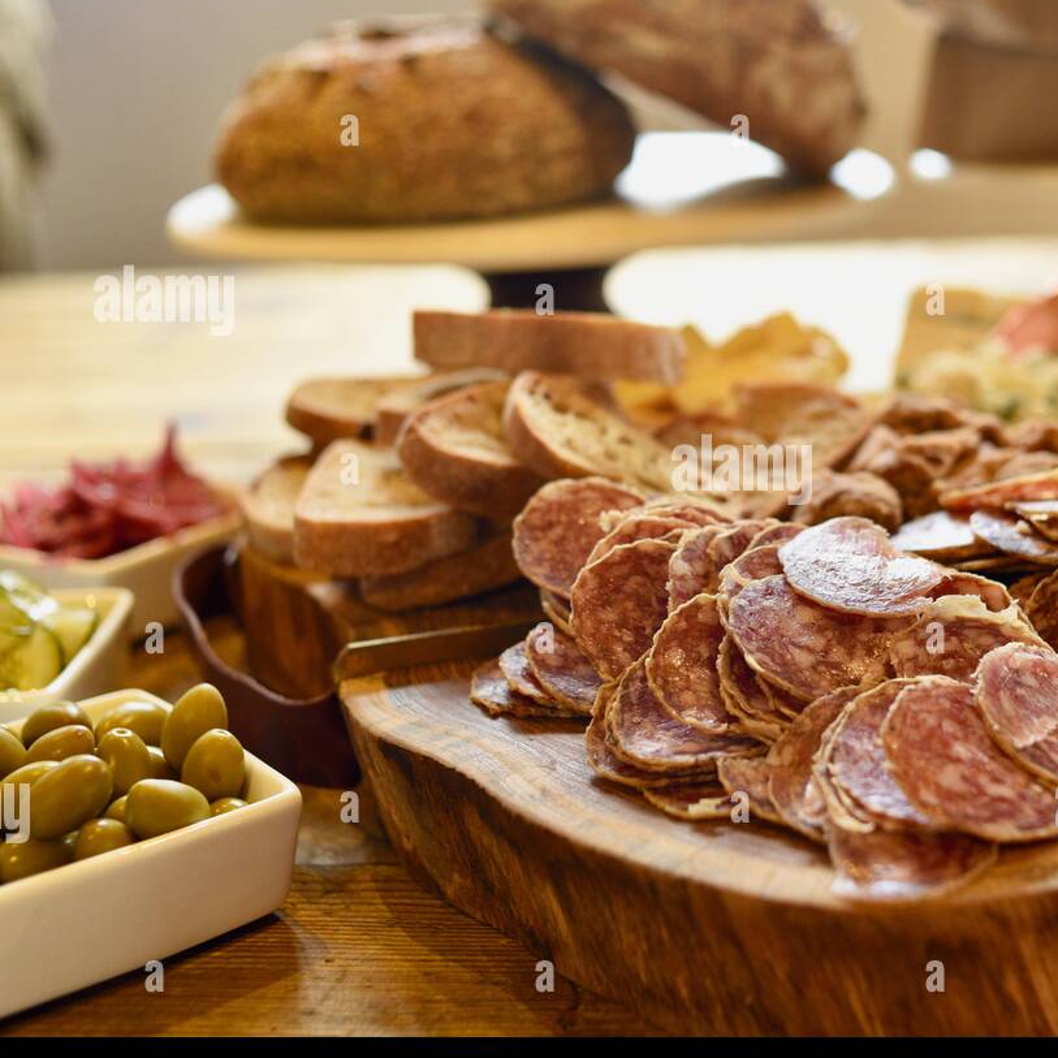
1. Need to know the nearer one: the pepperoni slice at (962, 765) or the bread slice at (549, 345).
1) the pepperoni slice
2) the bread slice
1)
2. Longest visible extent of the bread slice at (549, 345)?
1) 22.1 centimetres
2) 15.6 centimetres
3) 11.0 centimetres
3)
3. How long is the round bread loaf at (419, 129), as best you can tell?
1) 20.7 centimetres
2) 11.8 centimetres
1)
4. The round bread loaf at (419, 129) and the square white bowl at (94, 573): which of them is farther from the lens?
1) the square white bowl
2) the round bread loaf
2)
